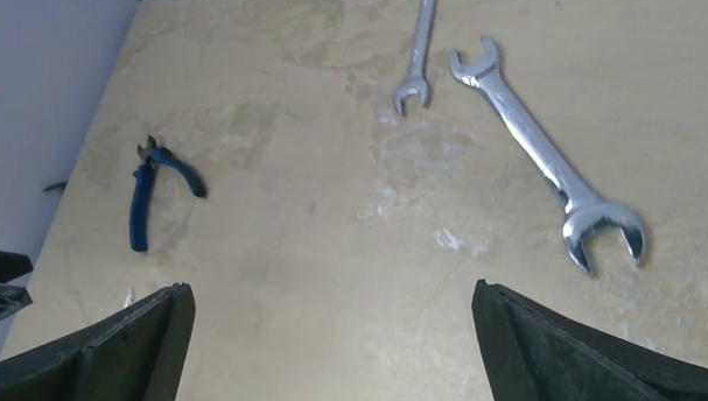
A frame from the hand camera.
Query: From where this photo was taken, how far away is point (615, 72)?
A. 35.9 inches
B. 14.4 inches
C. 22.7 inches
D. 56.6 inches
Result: B
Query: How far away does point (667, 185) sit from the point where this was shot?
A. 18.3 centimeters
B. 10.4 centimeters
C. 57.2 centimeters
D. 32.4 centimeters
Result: D
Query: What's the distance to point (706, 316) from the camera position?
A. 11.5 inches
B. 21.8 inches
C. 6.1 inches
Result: A
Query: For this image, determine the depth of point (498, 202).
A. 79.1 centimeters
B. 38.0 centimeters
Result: B
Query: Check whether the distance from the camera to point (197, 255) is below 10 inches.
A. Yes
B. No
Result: B
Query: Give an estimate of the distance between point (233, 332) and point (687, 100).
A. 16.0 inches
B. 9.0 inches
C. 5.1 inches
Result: A
